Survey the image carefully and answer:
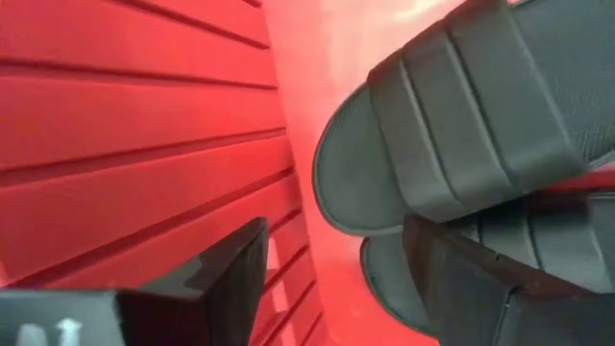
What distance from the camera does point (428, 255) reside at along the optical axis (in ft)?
0.286

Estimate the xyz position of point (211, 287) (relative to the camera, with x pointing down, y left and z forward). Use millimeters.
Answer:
(22, 19, 60)

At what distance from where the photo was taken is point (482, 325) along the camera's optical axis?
2.57 inches

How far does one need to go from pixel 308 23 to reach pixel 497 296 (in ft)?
0.713

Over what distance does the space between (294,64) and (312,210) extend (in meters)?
0.115

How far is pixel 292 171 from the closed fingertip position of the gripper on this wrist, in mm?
141

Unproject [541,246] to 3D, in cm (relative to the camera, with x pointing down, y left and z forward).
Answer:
(3.4, -11.2, 14.9)

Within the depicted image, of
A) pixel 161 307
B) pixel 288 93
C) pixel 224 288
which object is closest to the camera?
pixel 161 307

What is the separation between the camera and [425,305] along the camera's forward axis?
0.091m

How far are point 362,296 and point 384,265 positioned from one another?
2.00 inches

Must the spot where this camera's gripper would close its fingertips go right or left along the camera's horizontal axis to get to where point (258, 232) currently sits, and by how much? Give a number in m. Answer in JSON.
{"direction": "left", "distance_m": 0.025}

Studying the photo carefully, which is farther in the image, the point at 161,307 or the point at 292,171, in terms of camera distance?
the point at 292,171

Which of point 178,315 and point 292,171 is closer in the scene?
point 178,315

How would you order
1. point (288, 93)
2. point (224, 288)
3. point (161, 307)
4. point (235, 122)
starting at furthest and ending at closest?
point (288, 93)
point (235, 122)
point (224, 288)
point (161, 307)

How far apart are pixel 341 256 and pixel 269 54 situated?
168 mm

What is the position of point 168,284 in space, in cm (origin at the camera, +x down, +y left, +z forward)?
(2.1, 2.8, 6.0)

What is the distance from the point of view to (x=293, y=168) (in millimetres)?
249

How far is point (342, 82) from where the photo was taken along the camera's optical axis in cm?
22.8

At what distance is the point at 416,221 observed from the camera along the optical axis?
0.098 meters

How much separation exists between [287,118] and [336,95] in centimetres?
4.4

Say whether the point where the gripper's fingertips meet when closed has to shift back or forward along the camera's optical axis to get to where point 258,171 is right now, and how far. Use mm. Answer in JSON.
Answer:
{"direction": "forward", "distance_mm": 93}

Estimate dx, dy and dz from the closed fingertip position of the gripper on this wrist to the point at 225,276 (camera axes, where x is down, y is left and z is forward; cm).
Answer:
(0.2, 2.8, -4.3)

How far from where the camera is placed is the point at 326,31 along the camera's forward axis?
22.3 centimetres

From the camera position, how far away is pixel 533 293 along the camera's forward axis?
5.6cm

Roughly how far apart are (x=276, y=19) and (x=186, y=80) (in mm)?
113

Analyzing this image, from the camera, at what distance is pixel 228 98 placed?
184 millimetres
